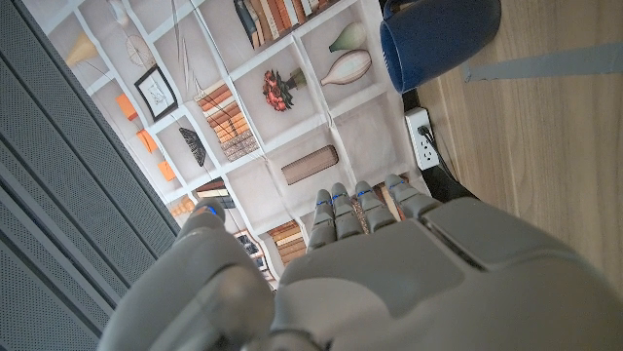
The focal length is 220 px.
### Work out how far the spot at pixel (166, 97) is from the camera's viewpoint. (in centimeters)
approximately 61.4 centimeters

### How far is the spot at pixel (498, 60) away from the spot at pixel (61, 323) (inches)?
approximately 63.3 inches

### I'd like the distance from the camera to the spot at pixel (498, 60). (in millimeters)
approximately 248 millimeters

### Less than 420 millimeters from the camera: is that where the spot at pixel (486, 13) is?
yes

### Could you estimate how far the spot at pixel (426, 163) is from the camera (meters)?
approximately 0.560 meters

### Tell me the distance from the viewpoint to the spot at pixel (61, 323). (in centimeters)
approximately 93.9 centimeters

